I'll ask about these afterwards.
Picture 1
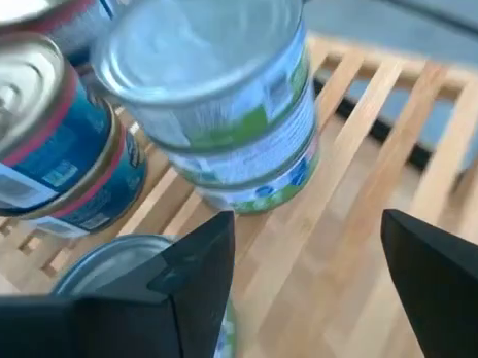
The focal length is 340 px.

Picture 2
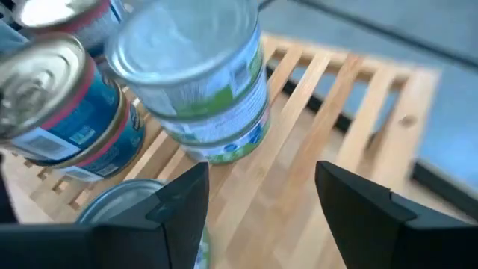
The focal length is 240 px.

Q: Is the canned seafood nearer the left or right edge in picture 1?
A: Left
